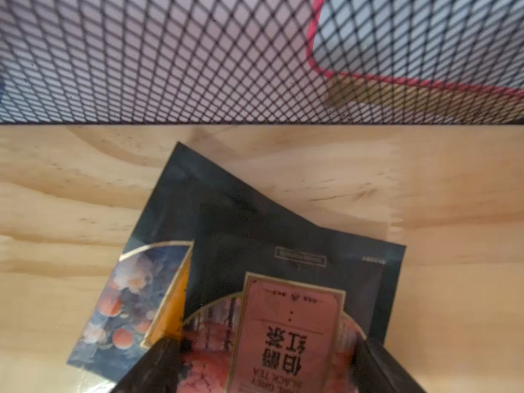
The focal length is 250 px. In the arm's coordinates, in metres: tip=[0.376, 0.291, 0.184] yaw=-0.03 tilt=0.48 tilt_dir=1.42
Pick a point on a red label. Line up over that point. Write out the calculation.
Red label: pixel (290, 314)
Where the gripper would land: (275, 354)
Error right in the picture ≈ 0.006 m
Error up in the picture ≈ 0.015 m
Picture right, in the arm's axes = (cos(yaw), sin(yaw)) = (cos(-0.03), sin(-0.03)) = (1.000, -0.030)
Picture up, in the arm's axes = (-sin(yaw), cos(yaw)) = (0.030, 1.000)
Move = error right · picture right + error up · picture up = 0.006 · (1.000, -0.030) + 0.015 · (0.030, 1.000) = (0.006, 0.015) m
Target = tip + move = (0.376, 0.291) + (0.006, 0.015) = (0.382, 0.306) m
Length of the move = √(0.006² + 0.015²) = 0.016 m
Lined up before moving (within 0.02 m)? 0.016 < 0.02, so yes
